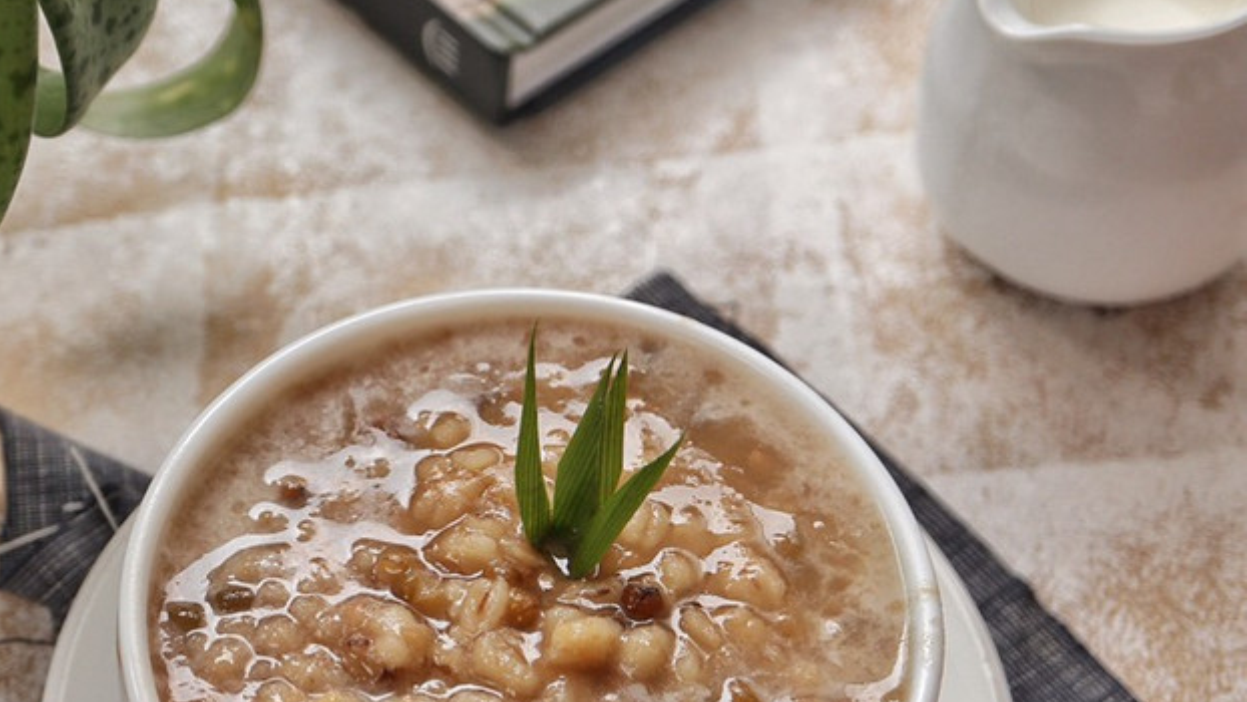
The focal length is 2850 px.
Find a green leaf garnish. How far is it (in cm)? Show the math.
Position in the image: (582, 474)
Opposite edges: (572, 576), (614, 356)
Apparent size = sqrt((614 - 572)**2 + (576 - 356)**2) = 224 px
True size ~ 3.3 cm
Distance from the camera = focal length * true size / apparent size = 2850 * 3.3 / 224 = 42.0 cm
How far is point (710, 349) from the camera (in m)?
0.45
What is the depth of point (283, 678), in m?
0.42
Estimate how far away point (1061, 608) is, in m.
0.52
